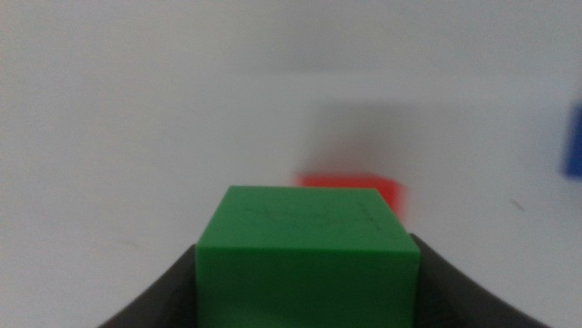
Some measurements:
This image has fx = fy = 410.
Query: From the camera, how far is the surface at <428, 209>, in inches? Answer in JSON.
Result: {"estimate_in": 10.3}
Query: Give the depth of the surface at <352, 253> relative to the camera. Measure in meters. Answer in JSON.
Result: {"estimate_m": 0.112}
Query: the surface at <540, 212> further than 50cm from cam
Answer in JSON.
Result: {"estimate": false}
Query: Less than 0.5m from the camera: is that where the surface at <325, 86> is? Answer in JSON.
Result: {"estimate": true}
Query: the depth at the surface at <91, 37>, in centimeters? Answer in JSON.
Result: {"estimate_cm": 24.1}
